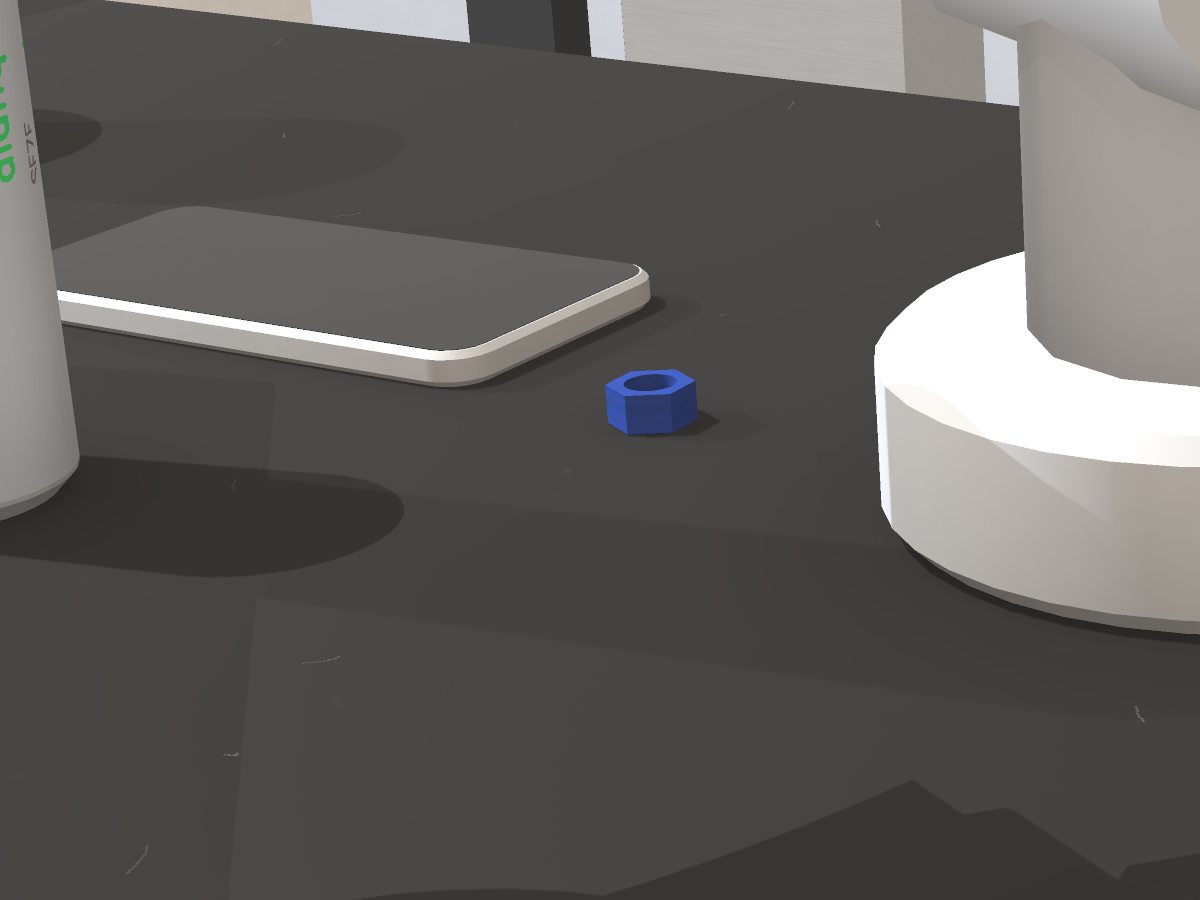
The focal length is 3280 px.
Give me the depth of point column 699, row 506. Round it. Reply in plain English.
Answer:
The distance from the camera to point column 699, row 506 comes out to 62 cm.
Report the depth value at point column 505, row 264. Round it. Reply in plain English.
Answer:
The z-distance from the camera to point column 505, row 264 is 76 cm.
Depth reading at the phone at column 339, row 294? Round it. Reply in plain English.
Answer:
In camera coordinates, the phone at column 339, row 294 has a depth of 75 cm.
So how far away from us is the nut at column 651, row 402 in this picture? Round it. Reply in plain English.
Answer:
Measured from the camera, the nut at column 651, row 402 is 66 cm away.
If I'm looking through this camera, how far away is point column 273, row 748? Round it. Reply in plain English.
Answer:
From where the picture was taken, point column 273, row 748 is about 53 cm away.
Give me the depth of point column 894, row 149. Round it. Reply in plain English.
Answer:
Looking through the camera, point column 894, row 149 is about 87 cm away.
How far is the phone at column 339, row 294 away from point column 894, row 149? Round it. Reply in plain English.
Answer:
A string stretched from the phone at column 339, row 294 to point column 894, row 149 would measure 19 cm.
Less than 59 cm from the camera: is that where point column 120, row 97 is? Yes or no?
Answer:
No
